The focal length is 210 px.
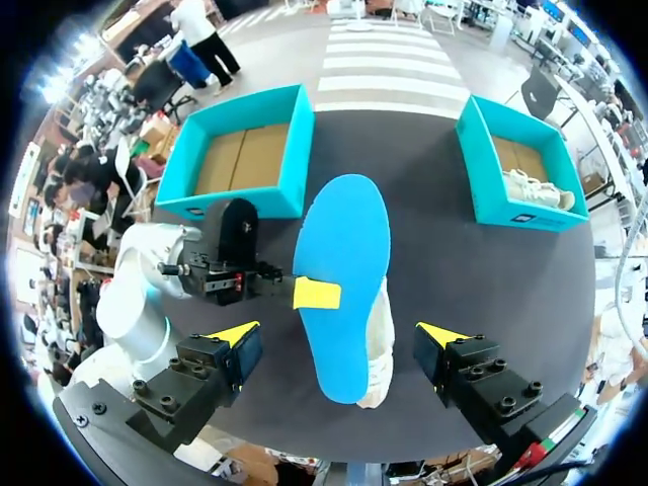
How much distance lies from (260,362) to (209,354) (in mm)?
452

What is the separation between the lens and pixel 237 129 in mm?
531

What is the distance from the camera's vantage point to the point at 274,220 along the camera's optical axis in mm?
480

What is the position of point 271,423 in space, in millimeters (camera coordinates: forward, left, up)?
(393, 172, -451)

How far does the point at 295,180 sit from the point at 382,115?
330 millimetres

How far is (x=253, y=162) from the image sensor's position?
0.512 meters

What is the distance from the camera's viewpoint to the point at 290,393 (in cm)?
40.6

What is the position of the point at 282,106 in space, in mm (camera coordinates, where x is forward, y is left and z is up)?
(457, 145, 374)

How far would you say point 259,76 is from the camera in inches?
66.38

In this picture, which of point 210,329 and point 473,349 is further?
point 210,329

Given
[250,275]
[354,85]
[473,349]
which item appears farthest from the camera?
[354,85]

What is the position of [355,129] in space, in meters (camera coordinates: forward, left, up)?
(0.502, -0.047, 0.319)

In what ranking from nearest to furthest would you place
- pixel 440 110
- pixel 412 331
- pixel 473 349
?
pixel 473 349, pixel 412 331, pixel 440 110

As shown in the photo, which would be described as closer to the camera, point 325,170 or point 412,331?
point 412,331

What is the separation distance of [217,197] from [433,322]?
509 millimetres

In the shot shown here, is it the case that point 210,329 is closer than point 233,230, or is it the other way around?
point 233,230

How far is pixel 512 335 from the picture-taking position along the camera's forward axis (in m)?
0.366

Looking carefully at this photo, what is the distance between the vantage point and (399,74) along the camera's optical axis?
149.9 centimetres

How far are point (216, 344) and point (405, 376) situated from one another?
44.3cm

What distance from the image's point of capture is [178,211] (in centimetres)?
42.7

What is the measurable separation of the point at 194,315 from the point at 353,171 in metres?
0.560

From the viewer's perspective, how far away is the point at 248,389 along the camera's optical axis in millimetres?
417

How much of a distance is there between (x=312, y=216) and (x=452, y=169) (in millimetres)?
434
